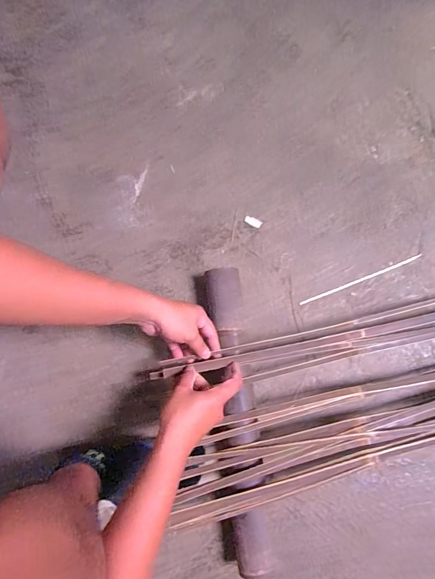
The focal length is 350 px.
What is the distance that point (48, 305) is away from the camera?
40.9 cm

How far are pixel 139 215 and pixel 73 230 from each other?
0.430 ft

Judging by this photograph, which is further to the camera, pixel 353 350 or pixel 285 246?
pixel 285 246

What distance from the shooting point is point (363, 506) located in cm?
60.1

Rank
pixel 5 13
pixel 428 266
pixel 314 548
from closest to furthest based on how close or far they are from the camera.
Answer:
pixel 314 548 < pixel 428 266 < pixel 5 13

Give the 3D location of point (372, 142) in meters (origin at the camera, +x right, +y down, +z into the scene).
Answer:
(0.332, -0.313, 0.755)

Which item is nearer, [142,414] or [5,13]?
[142,414]

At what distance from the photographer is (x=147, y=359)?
63.8 cm

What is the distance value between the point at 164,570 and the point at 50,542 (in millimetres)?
441

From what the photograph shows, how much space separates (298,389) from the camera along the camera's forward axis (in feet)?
2.098

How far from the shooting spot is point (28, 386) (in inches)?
24.87

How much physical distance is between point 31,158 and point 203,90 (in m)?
0.393

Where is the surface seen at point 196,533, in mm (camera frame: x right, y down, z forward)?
(-35, 412, 583)

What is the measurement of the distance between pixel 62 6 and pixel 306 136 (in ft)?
2.093

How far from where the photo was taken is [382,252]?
2.290 ft

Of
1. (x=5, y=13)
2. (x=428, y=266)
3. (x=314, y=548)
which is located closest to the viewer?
(x=314, y=548)

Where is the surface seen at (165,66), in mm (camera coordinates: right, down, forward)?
(-118, -500, 796)

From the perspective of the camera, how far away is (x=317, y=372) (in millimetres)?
646

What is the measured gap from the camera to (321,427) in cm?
56.3

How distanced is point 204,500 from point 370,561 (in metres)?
0.317

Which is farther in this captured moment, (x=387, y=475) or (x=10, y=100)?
(x=10, y=100)

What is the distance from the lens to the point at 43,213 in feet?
2.251

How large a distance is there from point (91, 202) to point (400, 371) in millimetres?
679
